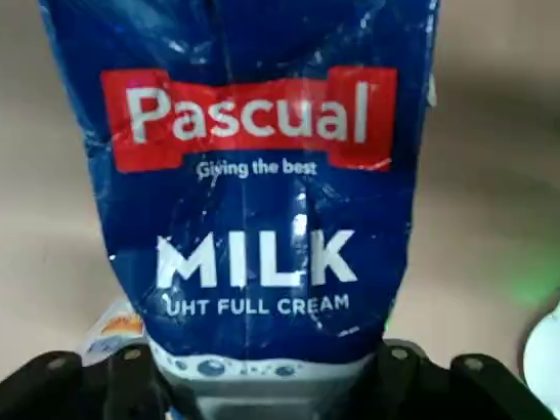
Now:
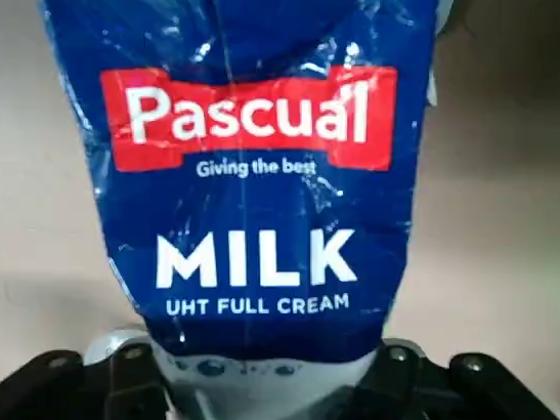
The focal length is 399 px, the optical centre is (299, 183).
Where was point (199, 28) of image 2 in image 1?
moved
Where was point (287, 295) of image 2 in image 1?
moved
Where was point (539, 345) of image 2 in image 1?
[483, 309]
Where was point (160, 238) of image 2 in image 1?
moved
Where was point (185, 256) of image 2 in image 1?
moved
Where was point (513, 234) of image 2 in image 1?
[443, 205]
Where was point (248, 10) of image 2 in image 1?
moved
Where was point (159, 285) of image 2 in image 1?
moved
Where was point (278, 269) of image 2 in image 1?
moved
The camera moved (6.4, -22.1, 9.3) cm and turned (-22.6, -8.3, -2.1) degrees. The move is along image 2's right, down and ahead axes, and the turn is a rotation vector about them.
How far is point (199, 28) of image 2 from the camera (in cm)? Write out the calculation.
Match in image 1: it moved, so can't triangulate
Depth ≈ 6.5 cm
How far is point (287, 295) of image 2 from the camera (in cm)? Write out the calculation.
Match in image 1: it moved, so can't triangulate
Depth ≈ 7.7 cm
